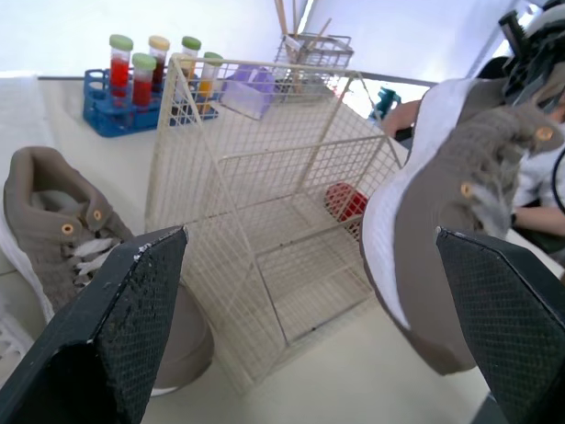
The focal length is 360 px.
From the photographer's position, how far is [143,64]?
0.511 meters

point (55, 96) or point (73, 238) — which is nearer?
point (73, 238)

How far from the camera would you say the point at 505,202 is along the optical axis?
0.812ft

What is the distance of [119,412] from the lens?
0.063 meters

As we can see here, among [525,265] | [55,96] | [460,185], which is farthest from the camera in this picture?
[55,96]

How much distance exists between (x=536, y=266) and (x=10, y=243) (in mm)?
357

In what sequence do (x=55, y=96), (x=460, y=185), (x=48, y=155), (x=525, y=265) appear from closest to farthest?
(x=525, y=265), (x=460, y=185), (x=48, y=155), (x=55, y=96)

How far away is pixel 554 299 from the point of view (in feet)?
0.206

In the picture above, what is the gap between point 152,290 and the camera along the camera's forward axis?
0.248ft

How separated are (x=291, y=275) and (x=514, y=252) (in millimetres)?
382

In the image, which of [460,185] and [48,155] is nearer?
[460,185]

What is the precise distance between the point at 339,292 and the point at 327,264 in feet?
0.151

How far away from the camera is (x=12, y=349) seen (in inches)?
9.90

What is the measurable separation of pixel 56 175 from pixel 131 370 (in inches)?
12.67

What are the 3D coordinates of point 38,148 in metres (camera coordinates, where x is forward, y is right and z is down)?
(0.315, -0.215, -0.056)

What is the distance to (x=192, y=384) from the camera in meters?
0.314

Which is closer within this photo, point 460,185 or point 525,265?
point 525,265

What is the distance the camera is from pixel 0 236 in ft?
1.007

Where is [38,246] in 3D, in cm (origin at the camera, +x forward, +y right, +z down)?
(27.9, -19.1, 2.7)

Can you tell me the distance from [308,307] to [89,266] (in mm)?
237

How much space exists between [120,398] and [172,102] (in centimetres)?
28.1

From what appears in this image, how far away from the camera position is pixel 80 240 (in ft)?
0.973

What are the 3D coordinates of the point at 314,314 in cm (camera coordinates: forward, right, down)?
(41.6, 3.7, 11.7)
